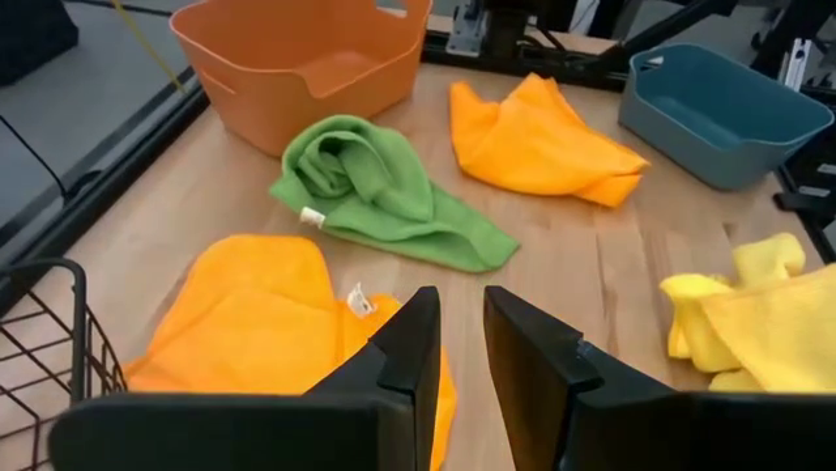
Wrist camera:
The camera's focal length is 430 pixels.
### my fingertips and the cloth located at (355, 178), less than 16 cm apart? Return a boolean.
false

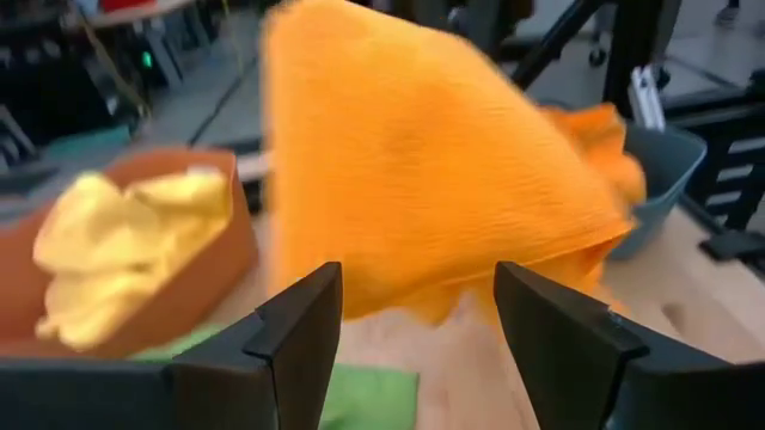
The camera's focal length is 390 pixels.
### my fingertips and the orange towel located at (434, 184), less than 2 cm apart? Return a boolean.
false

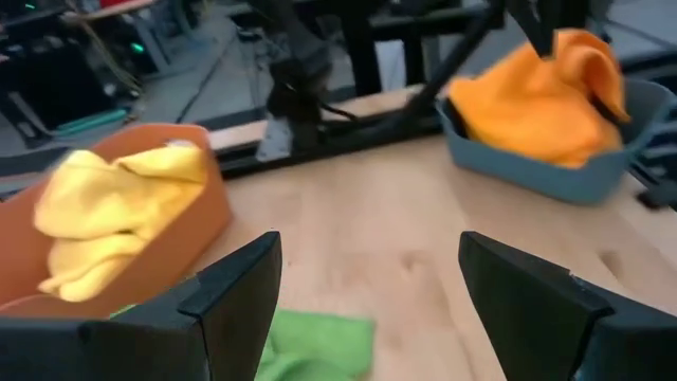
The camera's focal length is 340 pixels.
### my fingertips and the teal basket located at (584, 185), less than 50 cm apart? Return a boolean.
true

